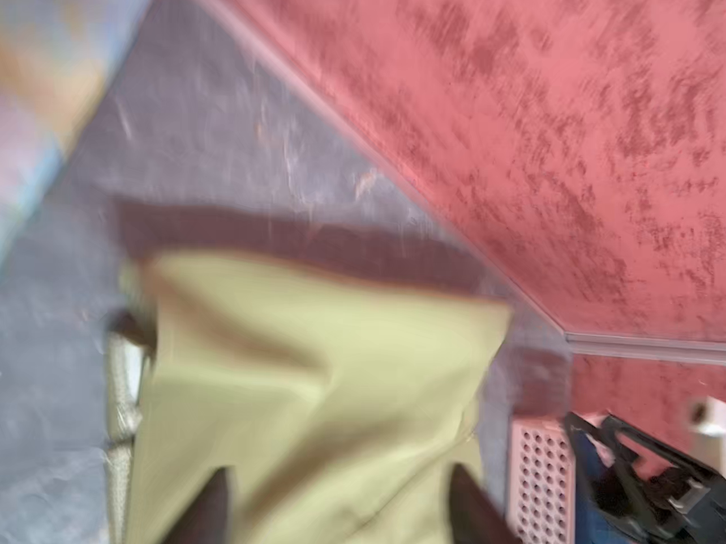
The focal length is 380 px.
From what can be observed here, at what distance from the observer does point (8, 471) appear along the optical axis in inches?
6.19

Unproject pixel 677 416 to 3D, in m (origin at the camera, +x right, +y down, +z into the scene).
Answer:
(0.575, 0.249, 0.742)

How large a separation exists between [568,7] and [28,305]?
1.027 ft

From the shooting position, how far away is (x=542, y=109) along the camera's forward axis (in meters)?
0.293

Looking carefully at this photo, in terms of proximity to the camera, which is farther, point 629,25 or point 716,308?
point 716,308

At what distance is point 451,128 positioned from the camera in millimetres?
334

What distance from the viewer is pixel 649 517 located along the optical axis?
312 millimetres

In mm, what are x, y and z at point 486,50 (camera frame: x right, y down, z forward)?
(81, -138, 257)

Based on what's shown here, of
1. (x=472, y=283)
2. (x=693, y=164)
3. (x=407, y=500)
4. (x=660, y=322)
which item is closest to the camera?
(x=693, y=164)

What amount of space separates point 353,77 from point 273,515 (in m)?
0.305

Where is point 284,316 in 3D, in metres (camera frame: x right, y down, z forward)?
(-0.052, 0.027, 0.249)

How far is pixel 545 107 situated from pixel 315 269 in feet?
0.670

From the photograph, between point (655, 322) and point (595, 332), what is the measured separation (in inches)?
5.18

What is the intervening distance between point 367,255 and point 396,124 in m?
0.114

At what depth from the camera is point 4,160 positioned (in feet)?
0.445

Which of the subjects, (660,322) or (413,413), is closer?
(413,413)

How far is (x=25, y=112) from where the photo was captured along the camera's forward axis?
0.458ft

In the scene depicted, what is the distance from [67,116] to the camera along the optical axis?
15.5 cm

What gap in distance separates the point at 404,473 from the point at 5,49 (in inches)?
14.78

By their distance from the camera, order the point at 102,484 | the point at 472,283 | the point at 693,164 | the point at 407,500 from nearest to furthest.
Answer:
the point at 102,484, the point at 693,164, the point at 407,500, the point at 472,283

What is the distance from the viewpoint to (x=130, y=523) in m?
0.189

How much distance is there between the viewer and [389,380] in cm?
32.0

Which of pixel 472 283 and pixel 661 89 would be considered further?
pixel 472 283
